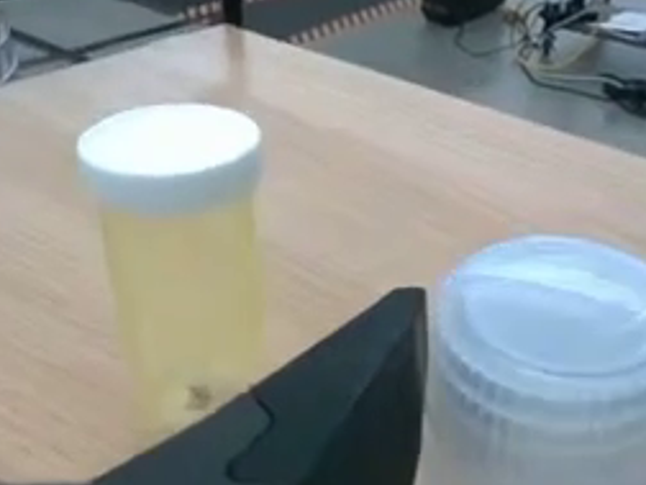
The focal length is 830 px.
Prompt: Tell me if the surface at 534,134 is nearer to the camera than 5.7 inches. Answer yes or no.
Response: no

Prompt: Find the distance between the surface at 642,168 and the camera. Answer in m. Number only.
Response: 0.252

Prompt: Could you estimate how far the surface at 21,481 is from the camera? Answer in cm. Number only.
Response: 16.1

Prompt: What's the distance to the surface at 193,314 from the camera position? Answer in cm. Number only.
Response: 14.8

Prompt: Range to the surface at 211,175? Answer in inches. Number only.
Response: 5.2

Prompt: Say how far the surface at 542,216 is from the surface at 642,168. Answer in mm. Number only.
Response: 49

